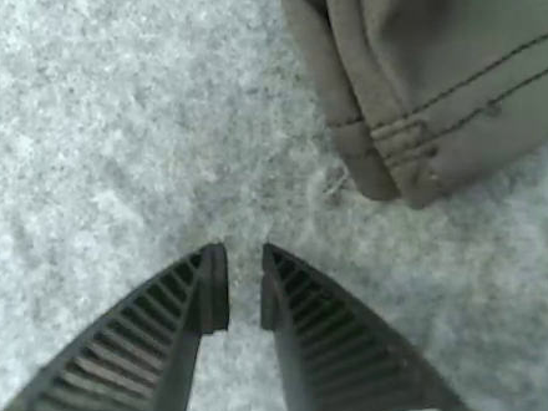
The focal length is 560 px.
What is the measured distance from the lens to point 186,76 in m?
0.124

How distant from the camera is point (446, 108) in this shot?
10.7 centimetres

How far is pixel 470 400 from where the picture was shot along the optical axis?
0.132 meters

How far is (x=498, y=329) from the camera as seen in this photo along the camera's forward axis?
129 mm

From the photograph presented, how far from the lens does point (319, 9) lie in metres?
0.105

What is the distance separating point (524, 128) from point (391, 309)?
4.8 cm

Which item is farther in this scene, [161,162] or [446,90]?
[161,162]

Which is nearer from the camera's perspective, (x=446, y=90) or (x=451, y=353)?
(x=446, y=90)

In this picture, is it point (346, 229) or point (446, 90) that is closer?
point (446, 90)

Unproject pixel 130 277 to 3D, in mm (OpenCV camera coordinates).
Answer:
(-33, 16, 129)

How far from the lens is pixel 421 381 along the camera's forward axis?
88mm

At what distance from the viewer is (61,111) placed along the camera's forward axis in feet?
0.411

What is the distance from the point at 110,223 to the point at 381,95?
0.219ft

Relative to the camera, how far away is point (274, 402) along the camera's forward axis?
132mm

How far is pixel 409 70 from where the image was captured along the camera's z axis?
10.5cm

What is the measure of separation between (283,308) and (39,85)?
0.243ft

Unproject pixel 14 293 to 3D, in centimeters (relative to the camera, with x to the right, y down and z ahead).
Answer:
(-6.0, 2.0, 13.0)

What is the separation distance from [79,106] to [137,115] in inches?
0.53

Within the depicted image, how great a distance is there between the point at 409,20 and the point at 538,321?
2.90 inches

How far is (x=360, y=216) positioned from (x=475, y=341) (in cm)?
3.8

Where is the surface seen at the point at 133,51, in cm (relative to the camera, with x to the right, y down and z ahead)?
(-3.1, -3.5, 12.4)
